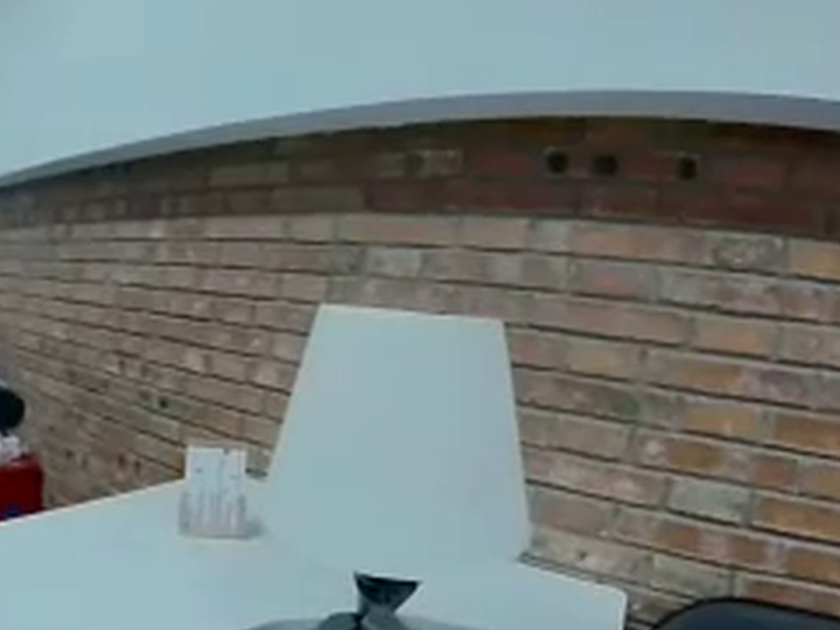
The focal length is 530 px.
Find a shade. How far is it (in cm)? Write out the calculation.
Location: (397, 477)
Opposite edges: (390, 575), (415, 317)
Span in the image = √((415 − 390)² + (575 − 317)²) = 259 px
Actual span ≈ 17.1 cm
Distance = focal length × actual span / span in the image = 530 × 17.1 / 259 = 35.0 cm
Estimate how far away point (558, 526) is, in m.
0.76
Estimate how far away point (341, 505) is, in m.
0.34
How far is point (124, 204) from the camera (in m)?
1.27
